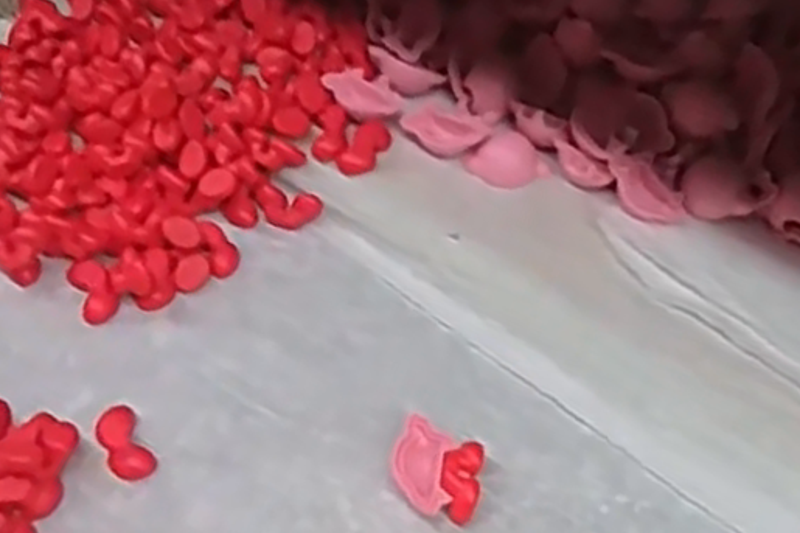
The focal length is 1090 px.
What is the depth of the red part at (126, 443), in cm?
41.2
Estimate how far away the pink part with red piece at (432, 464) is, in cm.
40.4
